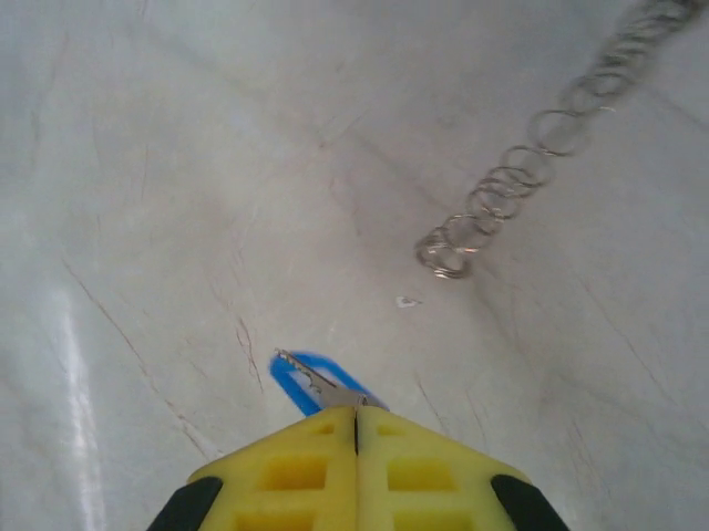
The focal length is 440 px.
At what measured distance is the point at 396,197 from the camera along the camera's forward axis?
0.696 feet

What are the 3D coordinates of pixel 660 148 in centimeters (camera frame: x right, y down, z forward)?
(18.3, -7.0, 25.4)

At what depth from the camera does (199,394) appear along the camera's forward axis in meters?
0.17

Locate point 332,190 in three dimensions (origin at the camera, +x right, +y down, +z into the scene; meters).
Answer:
(-0.008, -0.036, 0.208)

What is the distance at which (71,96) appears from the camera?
0.670 ft

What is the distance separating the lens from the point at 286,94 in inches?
8.84

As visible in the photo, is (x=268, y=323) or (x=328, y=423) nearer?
(x=328, y=423)

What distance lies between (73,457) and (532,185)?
0.773ft

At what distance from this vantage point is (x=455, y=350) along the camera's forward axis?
0.19 metres

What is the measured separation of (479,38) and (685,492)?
256mm

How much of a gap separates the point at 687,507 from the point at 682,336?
7.5 centimetres

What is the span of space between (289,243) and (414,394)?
8.4 centimetres

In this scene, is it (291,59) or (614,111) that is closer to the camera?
(291,59)

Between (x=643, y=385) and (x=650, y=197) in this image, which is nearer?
(x=643, y=385)

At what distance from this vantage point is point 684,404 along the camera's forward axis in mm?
196

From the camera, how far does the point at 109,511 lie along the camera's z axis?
148 mm

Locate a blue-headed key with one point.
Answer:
[315, 375]

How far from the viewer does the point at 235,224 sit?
0.19 meters
